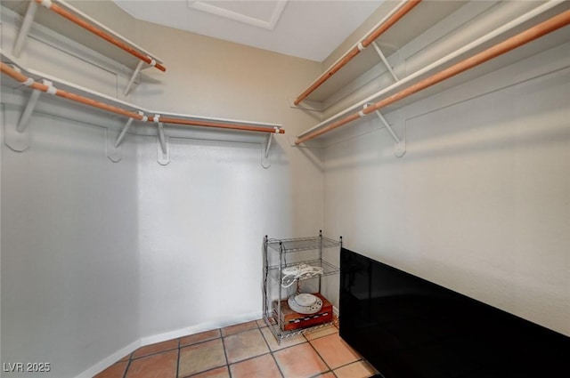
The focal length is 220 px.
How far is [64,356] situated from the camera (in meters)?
1.25

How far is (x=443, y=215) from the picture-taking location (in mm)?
1166

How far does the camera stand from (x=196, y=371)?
142cm

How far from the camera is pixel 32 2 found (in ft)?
3.24

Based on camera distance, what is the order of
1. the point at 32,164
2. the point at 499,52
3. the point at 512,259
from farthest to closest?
the point at 32,164, the point at 512,259, the point at 499,52

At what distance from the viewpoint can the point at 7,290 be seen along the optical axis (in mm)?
1054

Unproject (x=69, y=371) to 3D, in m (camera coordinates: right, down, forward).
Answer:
(-1.26, 1.07, 1.27)

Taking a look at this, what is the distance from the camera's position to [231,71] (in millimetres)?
1922

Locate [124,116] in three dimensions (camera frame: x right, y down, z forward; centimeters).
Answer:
(-104, -47, 140)

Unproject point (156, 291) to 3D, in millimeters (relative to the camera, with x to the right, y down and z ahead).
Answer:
(-1017, 810, 1709)

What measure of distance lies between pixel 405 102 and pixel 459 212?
0.69 m

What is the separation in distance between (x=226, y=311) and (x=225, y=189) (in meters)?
1.08

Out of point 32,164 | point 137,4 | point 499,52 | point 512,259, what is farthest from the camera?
point 137,4

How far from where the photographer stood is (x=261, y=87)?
6.66ft

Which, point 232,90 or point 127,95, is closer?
point 127,95

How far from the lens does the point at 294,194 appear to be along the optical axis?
2.15 meters

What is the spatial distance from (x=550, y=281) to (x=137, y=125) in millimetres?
2434

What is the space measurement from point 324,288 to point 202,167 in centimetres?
167

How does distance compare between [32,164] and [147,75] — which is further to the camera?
[147,75]

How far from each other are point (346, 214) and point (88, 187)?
1.90 meters

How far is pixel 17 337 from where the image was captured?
1.08m

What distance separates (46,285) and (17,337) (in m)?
0.24

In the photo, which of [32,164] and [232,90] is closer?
[32,164]
